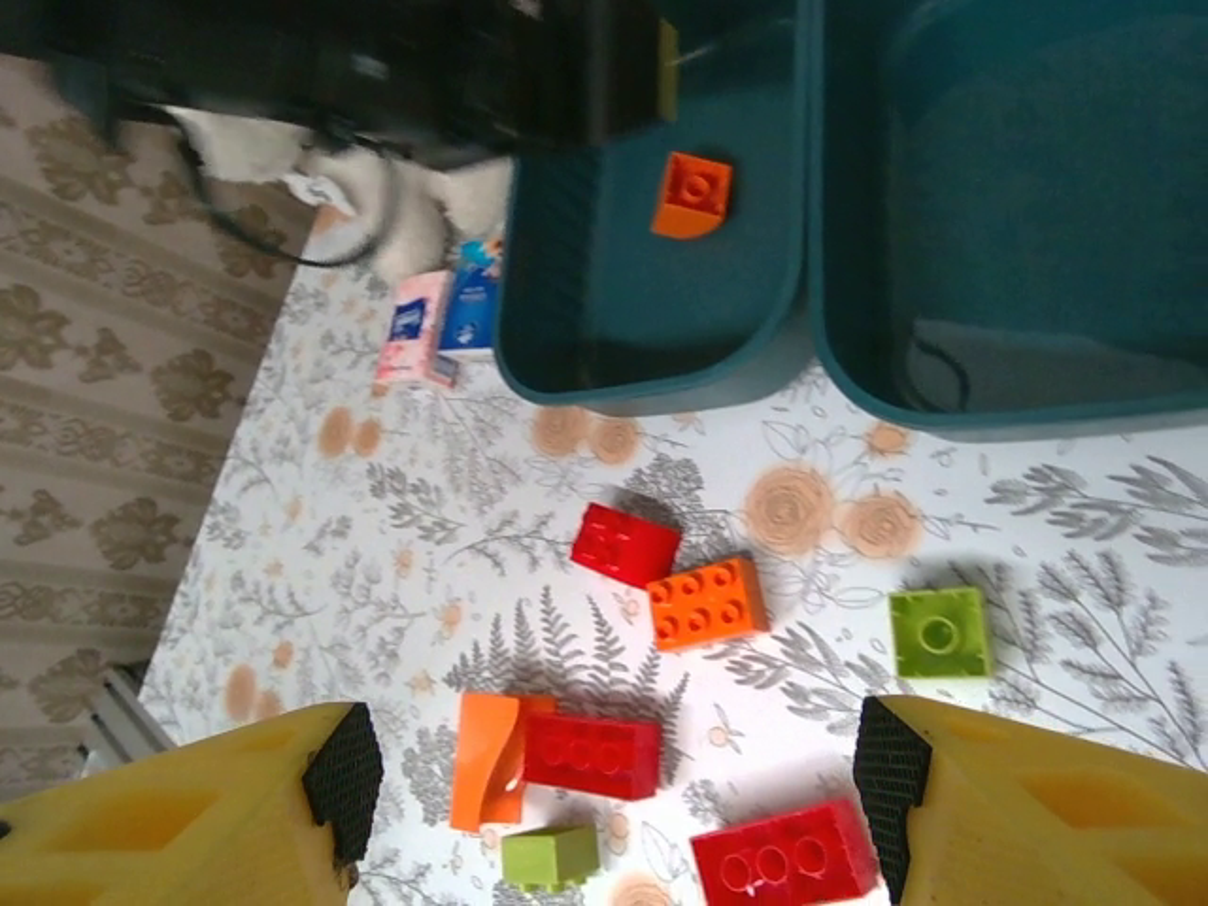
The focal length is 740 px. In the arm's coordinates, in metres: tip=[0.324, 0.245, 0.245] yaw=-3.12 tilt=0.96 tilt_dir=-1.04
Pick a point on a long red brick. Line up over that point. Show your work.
Long red brick: pixel (591, 755)
Going straight down, the gripper lands at: (966, 722)
Error right in the image ≈ -0.156 m
Error up in the image ≈ -0.011 m
Image right, in the arm's axes = (cos(yaw), sin(yaw)) = (cos(-3.12), sin(-3.12)) = (-1.000, -0.022)
Image up, in the arm's axes = (-sin(yaw), cos(yaw)) = (0.022, -1.000)
Move = error right × image right + error up × image up = -0.156 × (-1.000, -0.022) + (-0.011) × (0.022, -1.000) = (0.156, 0.014) m
Goal = tip + move = (0.324, 0.245) + (0.156, 0.014) = (0.480, 0.259) m
Length of the move = √(0.156² + 0.014²) = 0.157 m
Already lined up (within 0.02 m)? 0.157 ≥ 0.02, so no
